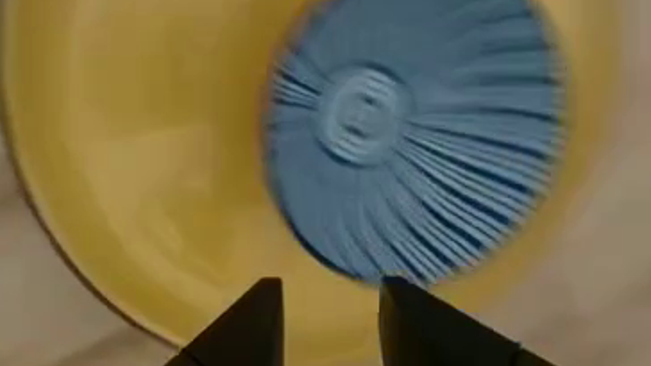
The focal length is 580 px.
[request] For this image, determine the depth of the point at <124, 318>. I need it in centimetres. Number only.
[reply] 25.7
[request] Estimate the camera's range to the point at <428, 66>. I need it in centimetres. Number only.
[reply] 23.3
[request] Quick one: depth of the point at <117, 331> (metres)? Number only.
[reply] 0.258
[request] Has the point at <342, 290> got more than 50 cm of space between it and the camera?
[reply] No
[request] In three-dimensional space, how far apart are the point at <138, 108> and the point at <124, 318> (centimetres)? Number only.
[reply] 9.9
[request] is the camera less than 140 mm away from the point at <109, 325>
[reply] No
